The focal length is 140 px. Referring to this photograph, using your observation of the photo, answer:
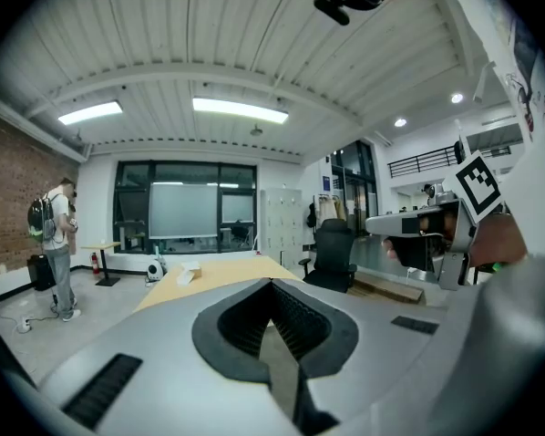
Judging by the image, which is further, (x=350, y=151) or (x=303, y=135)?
(x=350, y=151)

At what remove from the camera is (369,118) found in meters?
1.612

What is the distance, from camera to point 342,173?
453.2cm

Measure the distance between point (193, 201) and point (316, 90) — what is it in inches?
117.97

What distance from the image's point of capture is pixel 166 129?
183.4 centimetres

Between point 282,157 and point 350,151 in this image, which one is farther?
point 350,151

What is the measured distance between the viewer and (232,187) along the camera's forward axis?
314.7 cm

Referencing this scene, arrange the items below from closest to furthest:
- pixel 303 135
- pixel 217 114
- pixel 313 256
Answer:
pixel 217 114, pixel 303 135, pixel 313 256

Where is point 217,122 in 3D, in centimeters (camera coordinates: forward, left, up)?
(193.6, 92.1, 160.3)

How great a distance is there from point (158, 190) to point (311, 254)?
12.789 ft

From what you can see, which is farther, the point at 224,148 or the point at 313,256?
the point at 313,256

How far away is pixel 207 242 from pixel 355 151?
250.59 inches

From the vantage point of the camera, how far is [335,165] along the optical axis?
4387mm

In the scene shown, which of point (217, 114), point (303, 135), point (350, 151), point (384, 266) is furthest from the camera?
point (350, 151)

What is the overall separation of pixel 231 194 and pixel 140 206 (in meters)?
2.067

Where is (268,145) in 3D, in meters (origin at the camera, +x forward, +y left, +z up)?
(2.883, 0.085, 1.634)

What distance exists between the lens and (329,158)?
3973 millimetres

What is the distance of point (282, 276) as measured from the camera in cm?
95.1

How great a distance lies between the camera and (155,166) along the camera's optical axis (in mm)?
2402

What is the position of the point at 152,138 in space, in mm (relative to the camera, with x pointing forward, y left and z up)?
(1948, 2367, 1565)

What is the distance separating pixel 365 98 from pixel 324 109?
0.639 meters

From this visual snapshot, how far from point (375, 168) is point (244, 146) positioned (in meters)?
6.110

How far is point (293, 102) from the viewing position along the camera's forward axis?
5.210 feet
